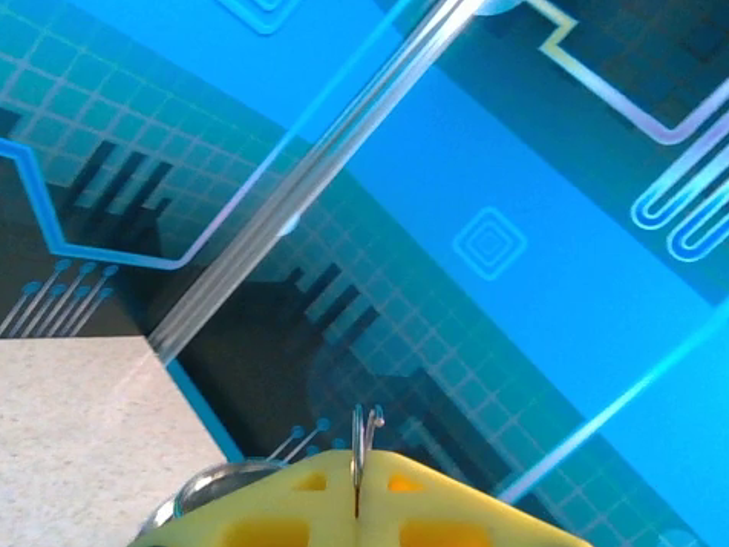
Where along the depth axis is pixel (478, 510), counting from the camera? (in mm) 72 mm.
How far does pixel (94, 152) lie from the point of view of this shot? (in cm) 60.4 cm.
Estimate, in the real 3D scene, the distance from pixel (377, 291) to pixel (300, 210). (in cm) 17.1 cm.
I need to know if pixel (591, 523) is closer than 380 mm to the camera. Nope.
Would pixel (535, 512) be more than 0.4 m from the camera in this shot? Yep.
